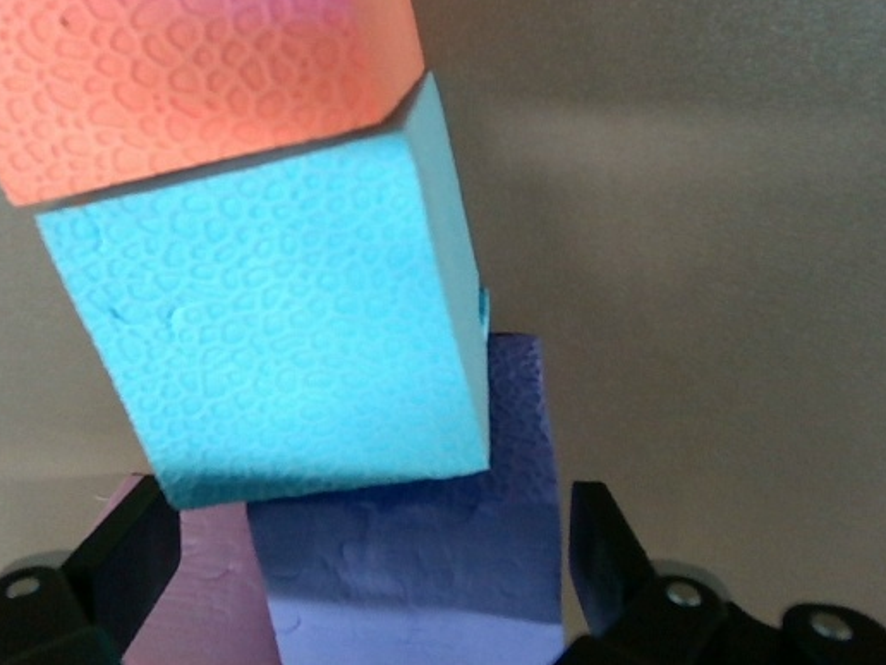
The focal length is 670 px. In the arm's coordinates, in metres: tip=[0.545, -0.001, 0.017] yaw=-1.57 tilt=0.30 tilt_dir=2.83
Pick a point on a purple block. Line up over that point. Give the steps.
Purple block: at (409, 574)
Going straight down, the gripper lands at: (375, 515)
Error right in the image ~ 0.013 m
Error up in the image ~ 0.019 m (measured parallel to the ground, though from here the point appears below the landing spot)
Image right, in the arm's axes = (cos(yaw), sin(yaw)) = (cos(-1.57), sin(-1.57)) = (0.001, -1.000)
Image up, in the arm's axes = (-sin(yaw), cos(yaw)) = (1.000, 0.001)
Move = error right * image right + error up * image up = 0.013 * (0.001, -1.000) + 0.019 * (1.000, 0.001) = (0.019, -0.013) m
Goal = tip + move = (0.545, -0.001) + (0.019, -0.013) = (0.564, -0.014) m
Distance to move = sqrt(0.019**2 + (-0.013)**2) = 0.023 m
Already lined up (within 0.02 m)? 0.023 >= 0.02, so no
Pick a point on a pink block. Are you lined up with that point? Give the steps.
Pink block: at (208, 621)
Going straight down, the gripper lands at: (375, 515)
Error right in the image ~ -0.039 m
Error up in the image ~ -0.020 m
Image right, in the arm's axes = (cos(yaw), sin(yaw)) = (cos(-1.57), sin(-1.57)) = (0.001, -1.000)
Image up, in the arm's axes = (-sin(yaw), cos(yaw)) = (1.000, 0.001)
Move = error right * image right + error up * image up = -0.039 * (0.001, -1.000) + (-0.020) * (1.000, 0.001) = (-0.020, 0.039) m
Goal = tip + move = (0.545, -0.001) + (-0.020, 0.039) = (0.525, 0.038) m
Distance to move = sqrt((-0.020)**2 + 0.039**2) = 0.044 m
Lined up (within 0.02 m)? 0.044 >= 0.02, so no
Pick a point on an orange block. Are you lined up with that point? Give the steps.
Orange block: at (143, 11)
Going straight down, the gripper lands at: (375, 515)
Error right in the image ~ -0.020 m
Error up in the image ~ 0.118 m
Image right, in the arm's axes = (cos(yaw), sin(yaw)) = (cos(-1.57), sin(-1.57)) = (0.001, -1.000)
Image up, in the arm's axes = (-sin(yaw), cos(yaw)) = (1.000, 0.001)
Move = error right * image right + error up * image up = -0.020 * (0.001, -1.000) + 0.118 * (1.000, 0.001) = (0.118, 0.020) m
Goal = tip + move = (0.545, -0.001) + (0.118, 0.020) = (0.663, 0.019) m
Distance to move = sqrt(0.118**2 + 0.020**2) = 0.120 m
Lined up (within 0.02 m)? 0.120 >= 0.02, so no
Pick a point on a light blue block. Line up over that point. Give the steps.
Light blue block: at (280, 311)
Going straight down, the gripper lands at: (375, 515)
Error right in the image ~ -0.006 m
Error up in the image ~ 0.074 m
Image right, in the arm's axes = (cos(yaw), sin(yaw)) = (cos(-1.57), sin(-1.57)) = (0.001, -1.000)
Image up, in the arm's axes = (-sin(yaw), cos(yaw)) = (1.000, 0.001)
Move = error right * image right + error up * image up = -0.006 * (0.001, -1.000) + 0.074 * (1.000, 0.001) = (0.074, 0.006) m
Goal = tip + move = (0.545, -0.001) + (0.074, 0.006) = (0.619, 0.005) m
Distance to move = sqrt(0.074**2 + 0.006**2) = 0.074 m
Already lined up (within 0.02 m)? 0.074 >= 0.02, so no
